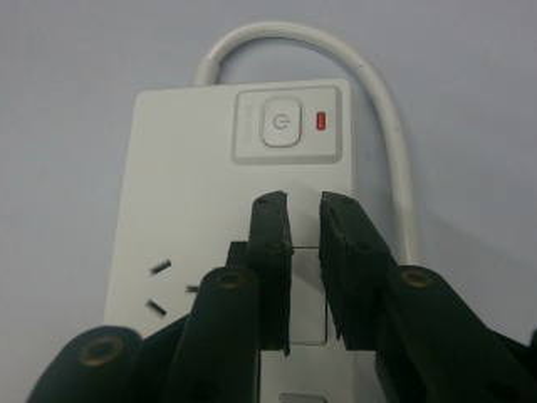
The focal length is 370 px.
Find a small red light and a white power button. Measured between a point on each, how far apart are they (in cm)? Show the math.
Small red light: at (319, 113), depth ~ 12.8 cm
White power button: at (282, 108), depth ~ 13.1 cm
Difference across the image ~ 1.3 cm
Depth difference = 13.1 - 12.8 = 0.3 cm
Distance = sqrt(difference across the image**2 + depth difference**2) = sqrt(1.3**2 + 0.3**2) = 1.3 cm
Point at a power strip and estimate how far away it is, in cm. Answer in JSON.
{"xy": [230, 143], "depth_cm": 13.1}
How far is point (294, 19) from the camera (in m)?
0.171
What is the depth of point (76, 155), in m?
0.173
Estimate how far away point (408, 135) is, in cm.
14.6
